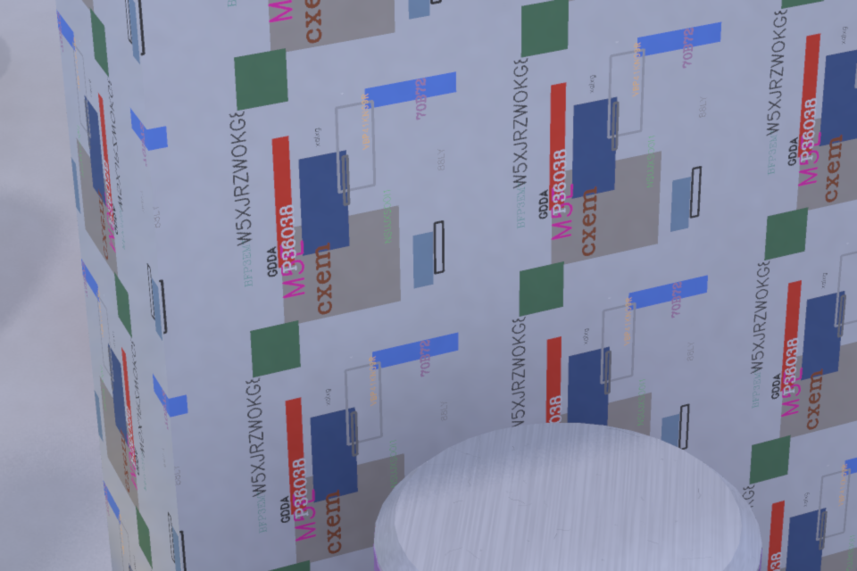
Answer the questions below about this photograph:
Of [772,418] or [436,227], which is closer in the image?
[436,227]

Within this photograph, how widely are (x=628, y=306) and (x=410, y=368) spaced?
5.2cm

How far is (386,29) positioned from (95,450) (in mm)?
251

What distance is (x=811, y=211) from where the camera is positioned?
1.670ft

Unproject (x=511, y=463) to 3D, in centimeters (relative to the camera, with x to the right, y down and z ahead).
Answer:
(1.6, 3.5, 45.3)

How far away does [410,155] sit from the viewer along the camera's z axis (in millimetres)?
460

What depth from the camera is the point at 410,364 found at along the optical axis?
19.05 inches

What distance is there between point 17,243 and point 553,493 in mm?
368

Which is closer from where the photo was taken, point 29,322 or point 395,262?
point 395,262

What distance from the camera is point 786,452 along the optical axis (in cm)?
53.9

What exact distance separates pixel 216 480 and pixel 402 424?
42 millimetres

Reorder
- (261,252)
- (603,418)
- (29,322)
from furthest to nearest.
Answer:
(29,322) > (603,418) > (261,252)

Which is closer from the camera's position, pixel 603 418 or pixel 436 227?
pixel 436 227

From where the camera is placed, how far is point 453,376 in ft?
1.607

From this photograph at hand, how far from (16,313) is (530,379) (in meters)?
0.276

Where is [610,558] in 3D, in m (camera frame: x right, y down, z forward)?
(0.034, 0.051, 0.425)

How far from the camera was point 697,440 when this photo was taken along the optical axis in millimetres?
526

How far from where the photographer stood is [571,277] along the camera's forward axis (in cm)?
49.0

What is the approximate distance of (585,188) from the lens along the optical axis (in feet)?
1.579

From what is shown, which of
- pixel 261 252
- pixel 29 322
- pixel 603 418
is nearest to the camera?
pixel 261 252

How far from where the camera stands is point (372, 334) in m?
0.476

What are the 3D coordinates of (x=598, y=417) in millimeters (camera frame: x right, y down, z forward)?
(38, 29, 511)

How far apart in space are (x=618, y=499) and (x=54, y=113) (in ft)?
1.524
